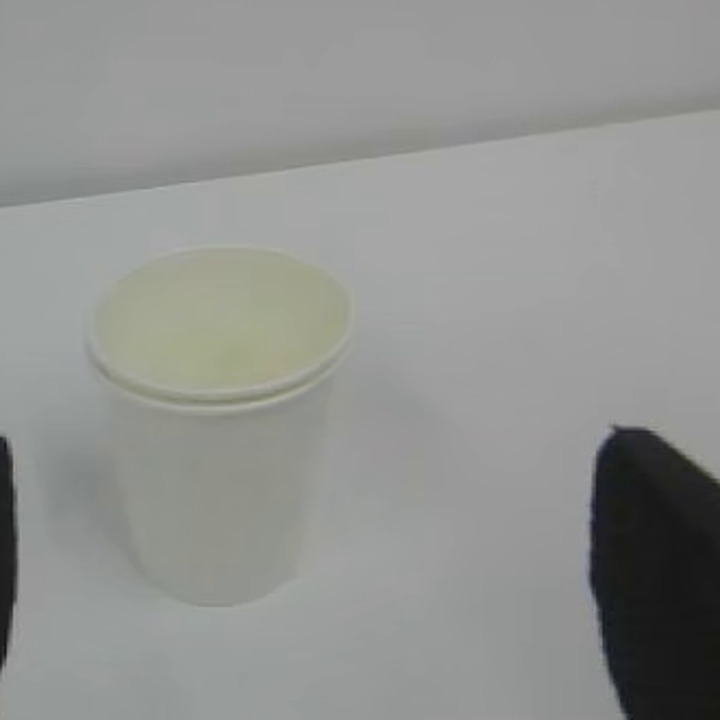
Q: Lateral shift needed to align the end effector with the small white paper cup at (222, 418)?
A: 1.9 centimetres to the left
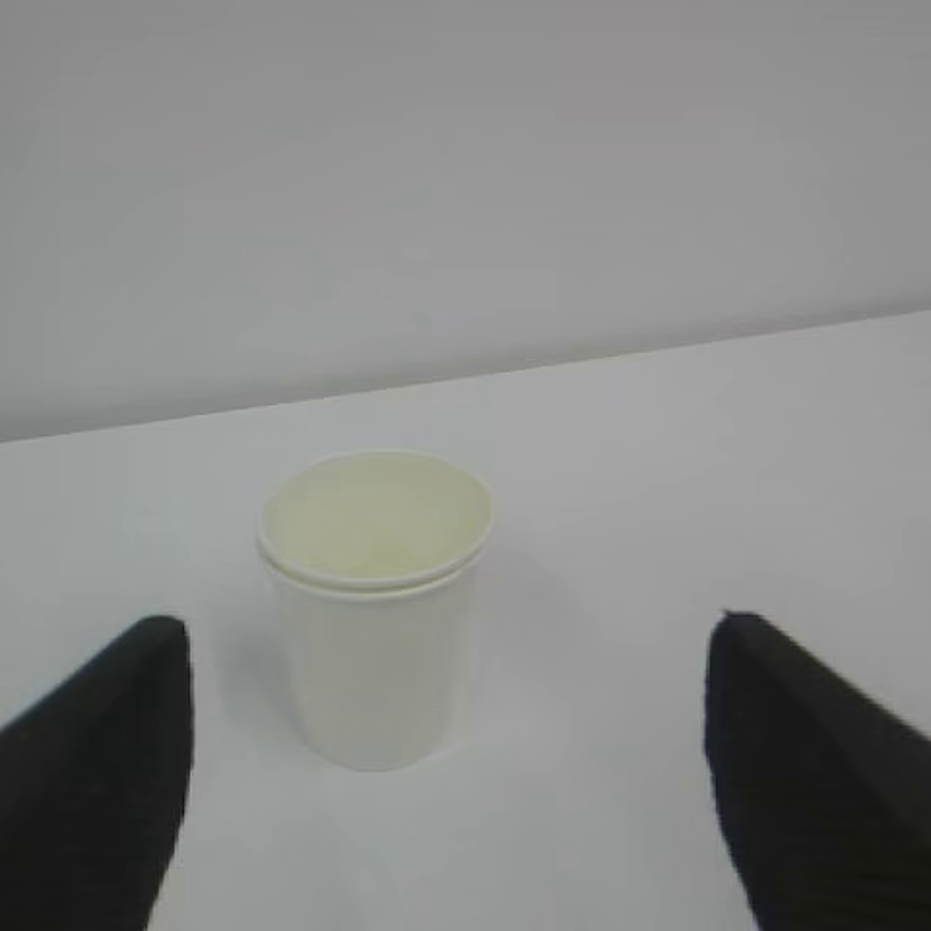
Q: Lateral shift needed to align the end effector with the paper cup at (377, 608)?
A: 1.9 centimetres to the left
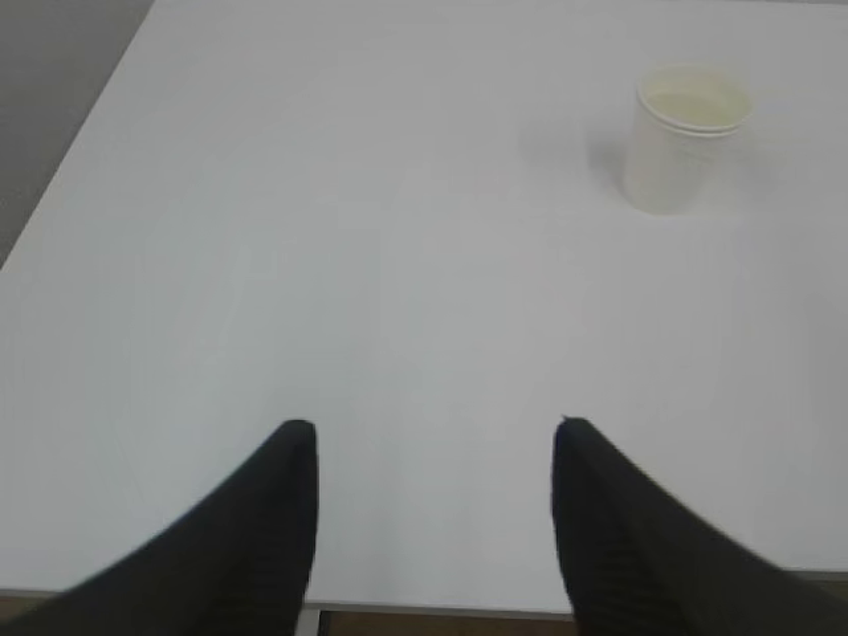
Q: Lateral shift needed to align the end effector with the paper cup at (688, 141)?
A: 16.3 centimetres to the right
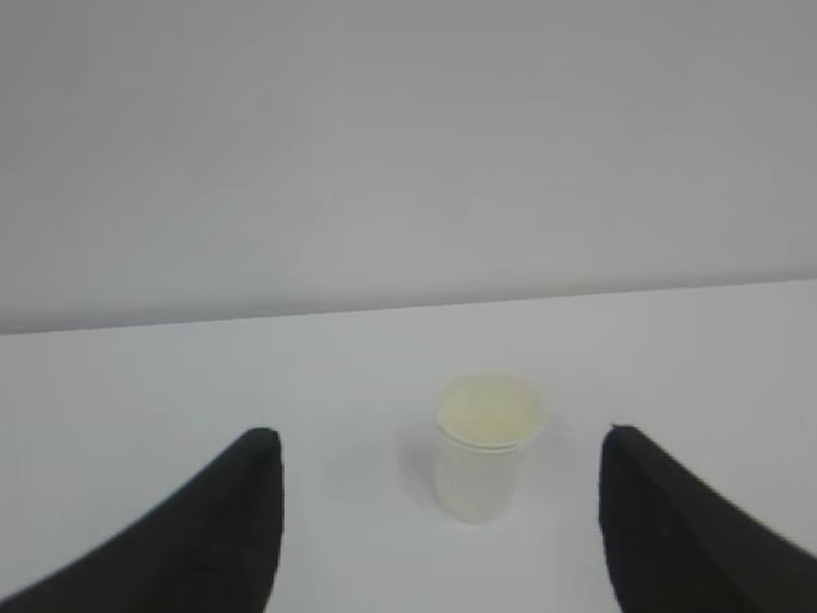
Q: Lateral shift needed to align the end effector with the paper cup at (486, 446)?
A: 2.9 centimetres to the right
